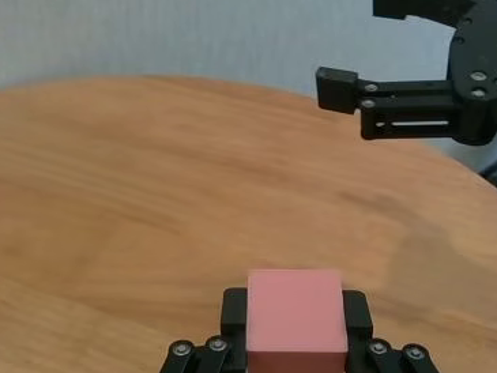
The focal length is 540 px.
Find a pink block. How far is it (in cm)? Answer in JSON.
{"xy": [296, 323], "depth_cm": 16.2}
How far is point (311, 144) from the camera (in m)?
0.463
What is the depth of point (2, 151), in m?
0.414
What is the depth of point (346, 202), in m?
0.403
